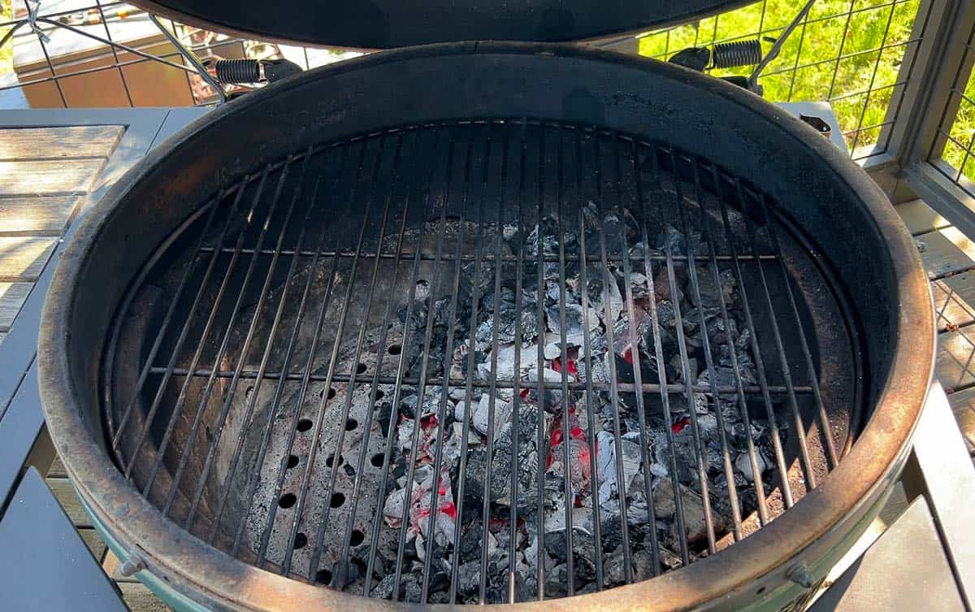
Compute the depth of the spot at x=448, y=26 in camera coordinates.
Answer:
About 120.4 cm.
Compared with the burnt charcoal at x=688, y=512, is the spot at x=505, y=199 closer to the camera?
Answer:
No.
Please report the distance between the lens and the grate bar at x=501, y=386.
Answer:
97.5 cm, roughly.
